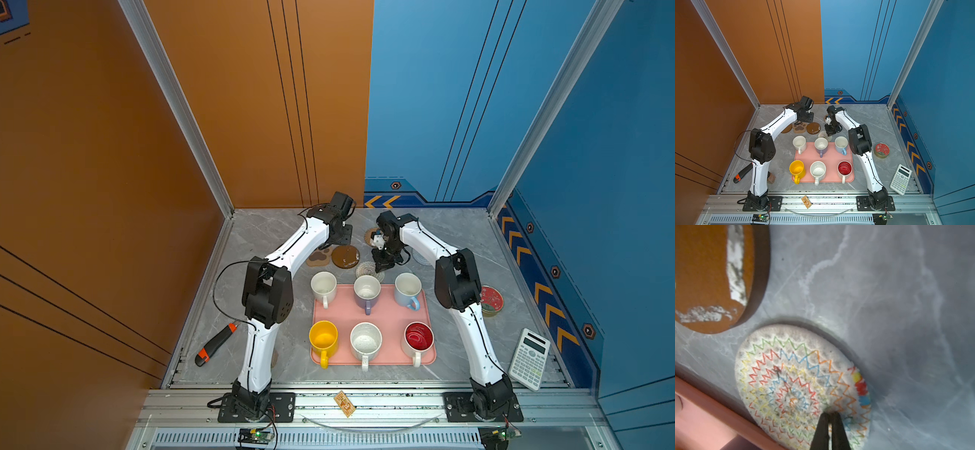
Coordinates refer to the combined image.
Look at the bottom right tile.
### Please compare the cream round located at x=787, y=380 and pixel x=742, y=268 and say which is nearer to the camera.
pixel x=742, y=268

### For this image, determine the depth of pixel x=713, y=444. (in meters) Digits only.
0.191

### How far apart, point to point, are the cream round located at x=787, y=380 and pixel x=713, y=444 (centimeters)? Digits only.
18.3

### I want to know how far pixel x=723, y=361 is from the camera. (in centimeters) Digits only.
12.5

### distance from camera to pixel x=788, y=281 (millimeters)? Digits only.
78

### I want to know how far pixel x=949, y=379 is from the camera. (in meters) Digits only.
0.067

